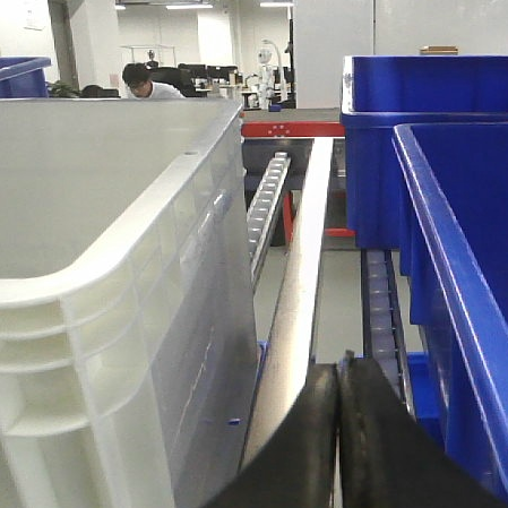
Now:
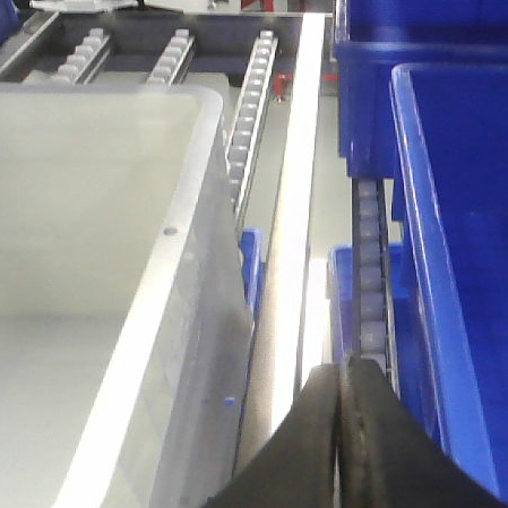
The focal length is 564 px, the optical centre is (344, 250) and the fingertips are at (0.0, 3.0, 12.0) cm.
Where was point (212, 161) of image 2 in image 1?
[230, 130]
